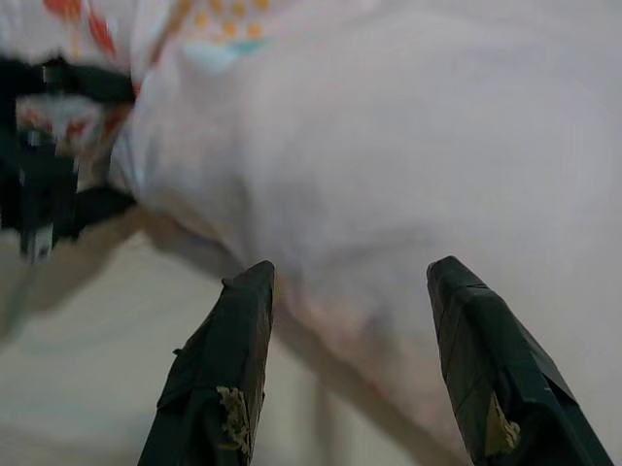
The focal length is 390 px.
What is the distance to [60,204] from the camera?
180mm

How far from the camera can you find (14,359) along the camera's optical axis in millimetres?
241

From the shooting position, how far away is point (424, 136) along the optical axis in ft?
0.550

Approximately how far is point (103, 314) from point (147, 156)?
0.115 metres

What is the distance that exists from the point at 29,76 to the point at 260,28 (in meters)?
0.118

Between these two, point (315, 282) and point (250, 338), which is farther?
point (315, 282)

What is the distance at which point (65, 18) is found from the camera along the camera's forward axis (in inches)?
9.54

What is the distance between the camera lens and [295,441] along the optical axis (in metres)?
0.213

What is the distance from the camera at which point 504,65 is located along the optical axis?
0.613 ft

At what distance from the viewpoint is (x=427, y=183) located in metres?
0.159

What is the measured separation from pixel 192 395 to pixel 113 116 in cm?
21.4

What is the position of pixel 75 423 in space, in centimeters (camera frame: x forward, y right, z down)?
(22.6, -13.8, 11.3)

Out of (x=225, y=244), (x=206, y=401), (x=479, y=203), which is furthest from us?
(x=225, y=244)

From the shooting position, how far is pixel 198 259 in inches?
10.76

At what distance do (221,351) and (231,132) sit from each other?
0.441 ft

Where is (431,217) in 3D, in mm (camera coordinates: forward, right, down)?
(155, 46, -4)

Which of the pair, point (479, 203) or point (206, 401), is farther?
point (479, 203)

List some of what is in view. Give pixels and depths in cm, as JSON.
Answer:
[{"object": "pillow", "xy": [389, 147], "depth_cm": 16.8}]
